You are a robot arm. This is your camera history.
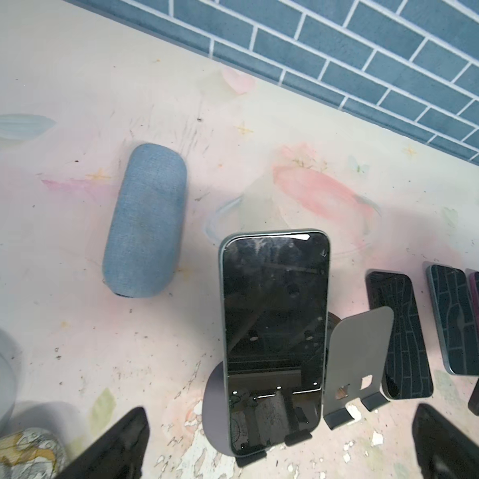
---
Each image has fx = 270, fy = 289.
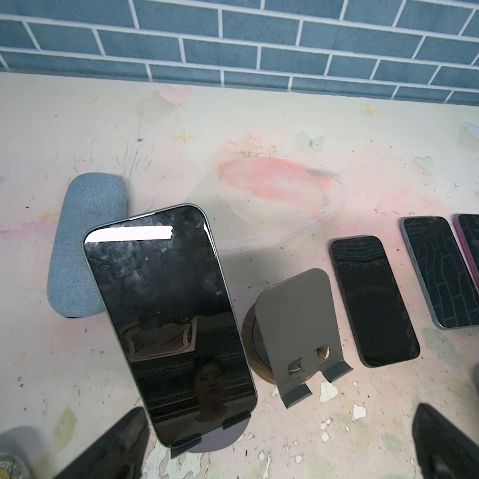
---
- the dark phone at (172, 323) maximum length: 14 centimetres.
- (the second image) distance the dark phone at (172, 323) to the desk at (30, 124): 40 centimetres.
